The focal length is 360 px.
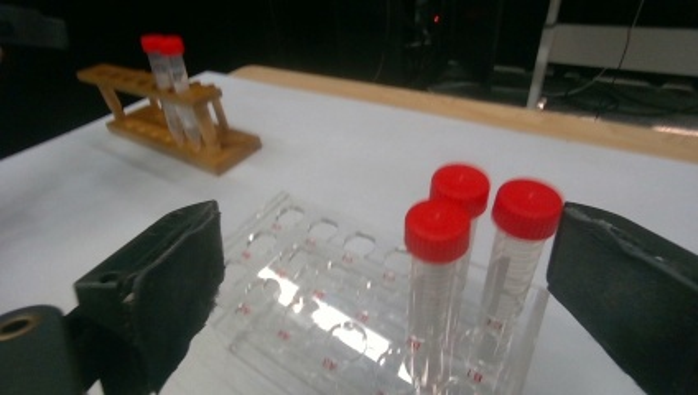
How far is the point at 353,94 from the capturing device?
55.7 centimetres

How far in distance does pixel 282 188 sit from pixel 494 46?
1.46 metres

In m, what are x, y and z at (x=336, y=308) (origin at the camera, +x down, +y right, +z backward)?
(0.049, -0.005, -0.158)

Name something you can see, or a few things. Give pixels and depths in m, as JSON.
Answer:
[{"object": "wooden rack", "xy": [176, 116], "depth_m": 0.388}]

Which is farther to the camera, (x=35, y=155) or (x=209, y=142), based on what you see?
(x=35, y=155)

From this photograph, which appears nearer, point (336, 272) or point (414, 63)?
point (336, 272)

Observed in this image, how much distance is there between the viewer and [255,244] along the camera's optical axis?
194mm

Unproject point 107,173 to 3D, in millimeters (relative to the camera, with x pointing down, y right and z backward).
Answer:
(-27, -277, -410)

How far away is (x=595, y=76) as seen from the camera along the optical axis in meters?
1.79

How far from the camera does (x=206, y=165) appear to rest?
0.38 m

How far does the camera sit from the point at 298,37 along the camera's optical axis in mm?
1591

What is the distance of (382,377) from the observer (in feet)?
0.44

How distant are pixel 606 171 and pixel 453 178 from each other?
272 millimetres

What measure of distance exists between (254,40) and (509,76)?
1.38m

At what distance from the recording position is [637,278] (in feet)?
0.21

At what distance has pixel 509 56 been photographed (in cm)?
201.8

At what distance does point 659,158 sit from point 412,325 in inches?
12.87

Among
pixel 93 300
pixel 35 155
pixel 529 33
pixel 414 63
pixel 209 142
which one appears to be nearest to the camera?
pixel 93 300
